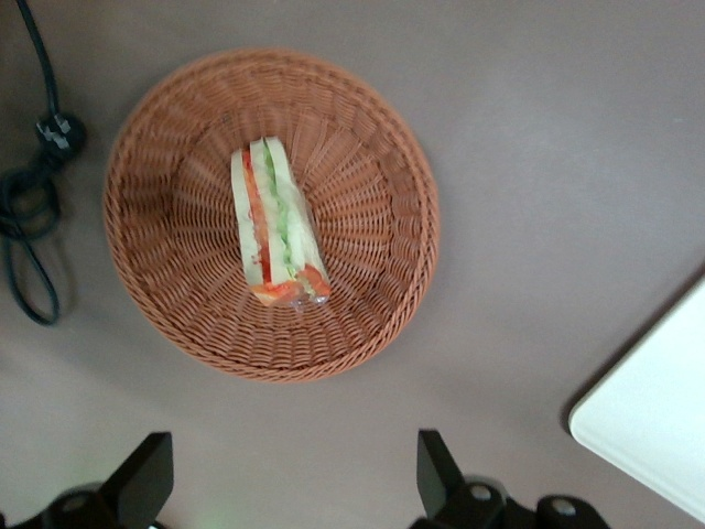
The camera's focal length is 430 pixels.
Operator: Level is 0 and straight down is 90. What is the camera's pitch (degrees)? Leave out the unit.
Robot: 73
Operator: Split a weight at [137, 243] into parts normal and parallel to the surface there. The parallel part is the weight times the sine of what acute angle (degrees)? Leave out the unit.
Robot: 59
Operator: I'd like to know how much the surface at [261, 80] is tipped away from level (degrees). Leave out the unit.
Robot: 58
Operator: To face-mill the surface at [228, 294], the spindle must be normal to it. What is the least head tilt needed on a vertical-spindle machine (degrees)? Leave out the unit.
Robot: 5
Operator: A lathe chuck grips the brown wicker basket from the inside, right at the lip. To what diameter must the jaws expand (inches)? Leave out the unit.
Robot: 10.6
